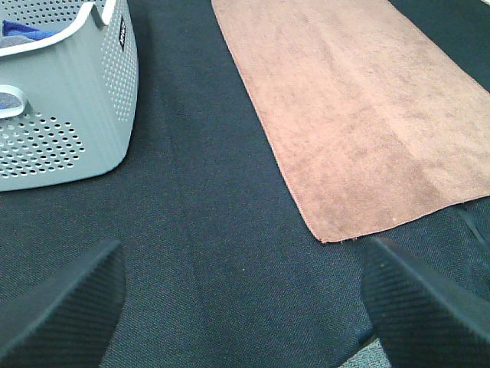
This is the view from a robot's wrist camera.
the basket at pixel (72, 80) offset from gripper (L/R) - 0.150 metres left
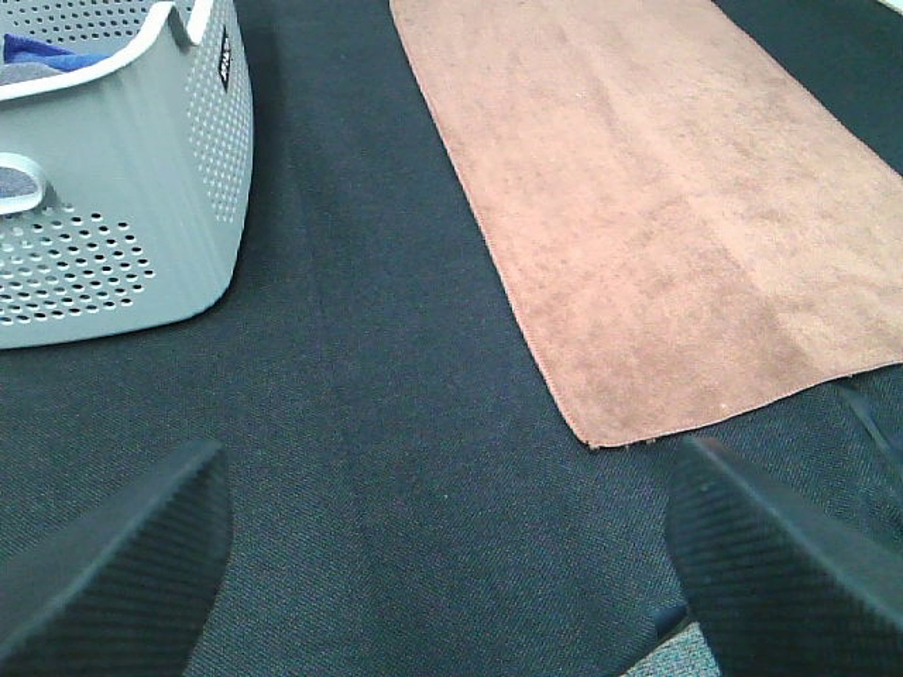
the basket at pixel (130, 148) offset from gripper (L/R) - 0.152 metres left
